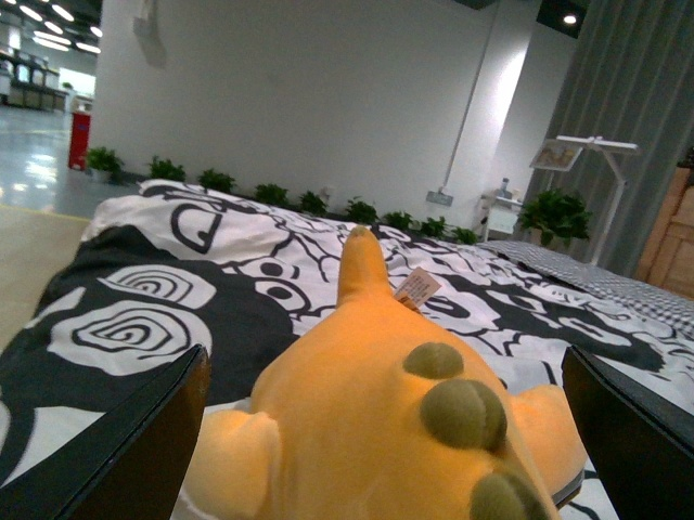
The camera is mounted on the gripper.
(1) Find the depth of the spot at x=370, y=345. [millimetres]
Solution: 180 mm.
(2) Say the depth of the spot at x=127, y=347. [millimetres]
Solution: 317 mm.
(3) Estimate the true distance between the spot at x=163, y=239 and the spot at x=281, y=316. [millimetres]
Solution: 239 mm.
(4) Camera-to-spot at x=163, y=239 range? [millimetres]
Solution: 602 mm.
